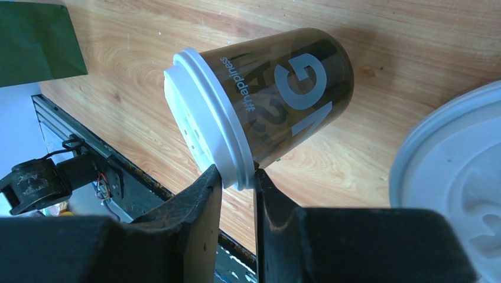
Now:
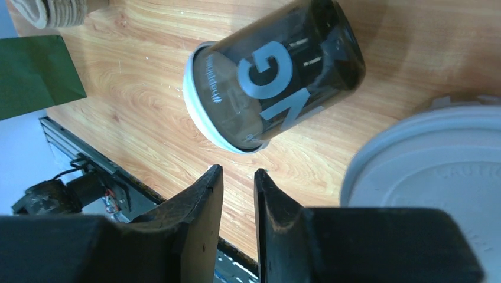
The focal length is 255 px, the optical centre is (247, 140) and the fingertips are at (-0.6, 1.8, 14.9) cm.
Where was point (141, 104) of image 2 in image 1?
[147, 83]
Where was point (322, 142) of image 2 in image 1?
[345, 130]
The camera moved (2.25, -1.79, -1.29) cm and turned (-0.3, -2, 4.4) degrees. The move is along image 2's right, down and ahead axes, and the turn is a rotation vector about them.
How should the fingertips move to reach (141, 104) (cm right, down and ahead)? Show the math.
In image 1: (147, 83)
Lens distortion: small
Without the rotation = (147, 83) rotated by (0.3, 2, -4.4) degrees = (153, 90)
Disparity in y = 90 - 104 = -14 px
Pixels from centre = 90 - 140 = -50 px
Depth = (focal length * move down - pixels from centre * move ahead) / disparity = (255 * (-1.79) - (-50) * (-1.29)) / (-14) = (-456.45 - 64.5) / (-14) = -520.95 / (-14) = 37.2 cm
Right of the camera: about -15.6 cm
Down from the camera: about -5.2 cm
From the fingertips = (right, down, depth) - fingertips = (-15.6, -5.2, 37.2) - (-0.6, 1.8, 14.9) = (-15.0, -7.0, 22.3) cm
Between the fingers? no
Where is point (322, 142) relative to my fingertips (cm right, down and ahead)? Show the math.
In image 1: (345, 130)
Lens distortion: small
Without the rotation = (345, 130) rotated by (0.3, 2, -4.4) degrees = (354, 121)
Disparity in x = 354 - 322 = 32 px
Pixels from centre = 354 - 247 = 107 px
Depth = (focal length * move right - pixels from centre * move ahead) / disparity = (255 * 2.25 - 107 * (-1.29)) / 32 = (573.75 - (-138.03)) / 32 = 711.78 / 32 = 22.2 cm
Right of the camera = (x - centre x) * depth / focal length = (322 - 247) * 22.2 / 255 = 6.5 cm
Down from the camera = (y - centre y) * depth / focal length = (142 - 140) * 22.2 / 255 = 0.2 cm
From the fingertips = (right, down, depth) - fingertips = (6.5, 0.2, 22.2) - (-0.6, 1.8, 14.9) = (7.1, -1.6, 7.3) cm
Between the fingers? no
